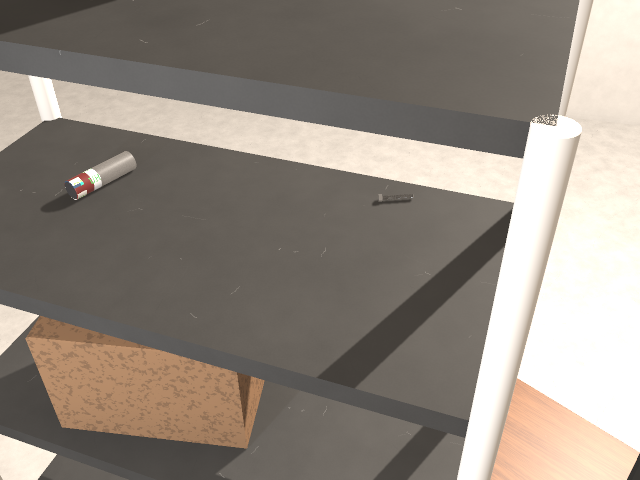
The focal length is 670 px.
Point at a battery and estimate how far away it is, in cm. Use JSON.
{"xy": [100, 175], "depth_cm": 45.9}
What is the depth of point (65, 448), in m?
0.48
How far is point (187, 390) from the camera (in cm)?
44.7
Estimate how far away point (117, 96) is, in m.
3.64
